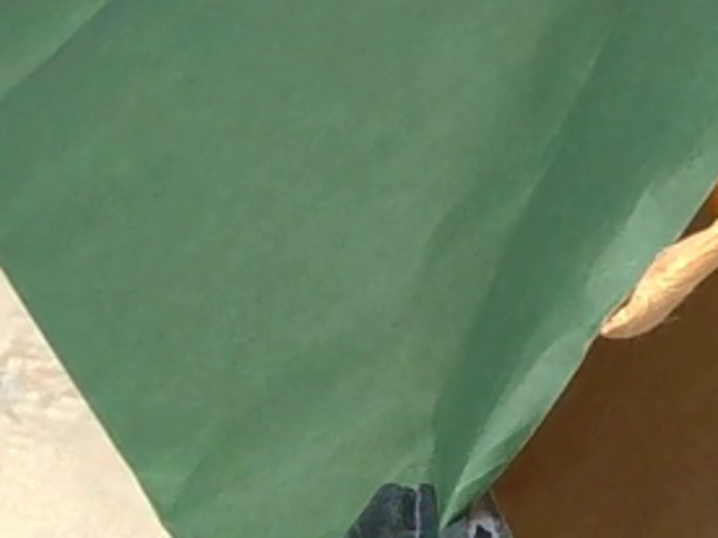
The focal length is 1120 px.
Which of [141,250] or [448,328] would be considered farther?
[141,250]

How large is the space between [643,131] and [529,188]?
0.02m

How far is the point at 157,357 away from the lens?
19.1cm

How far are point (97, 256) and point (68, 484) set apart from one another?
0.18 m

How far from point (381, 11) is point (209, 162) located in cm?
4.1

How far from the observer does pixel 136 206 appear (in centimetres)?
21.1

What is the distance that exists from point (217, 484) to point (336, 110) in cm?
6.4

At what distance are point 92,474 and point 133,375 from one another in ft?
0.63

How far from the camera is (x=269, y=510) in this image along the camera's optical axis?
0.535 feet

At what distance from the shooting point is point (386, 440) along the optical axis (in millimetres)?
156

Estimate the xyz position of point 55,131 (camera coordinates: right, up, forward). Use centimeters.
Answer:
(-6.0, 2.8, 23.7)

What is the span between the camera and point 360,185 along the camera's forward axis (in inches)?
7.06

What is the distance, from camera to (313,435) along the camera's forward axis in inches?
6.48

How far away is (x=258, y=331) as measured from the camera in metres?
0.18

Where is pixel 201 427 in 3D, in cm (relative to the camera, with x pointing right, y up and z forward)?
(-2.4, -2.5, 17.8)

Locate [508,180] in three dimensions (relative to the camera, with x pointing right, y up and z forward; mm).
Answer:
(22, 13, 161)

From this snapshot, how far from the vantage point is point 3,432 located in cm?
39.0

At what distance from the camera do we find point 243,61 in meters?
0.21

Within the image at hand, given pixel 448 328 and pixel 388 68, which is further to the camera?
pixel 388 68

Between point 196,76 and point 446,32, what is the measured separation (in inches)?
2.24
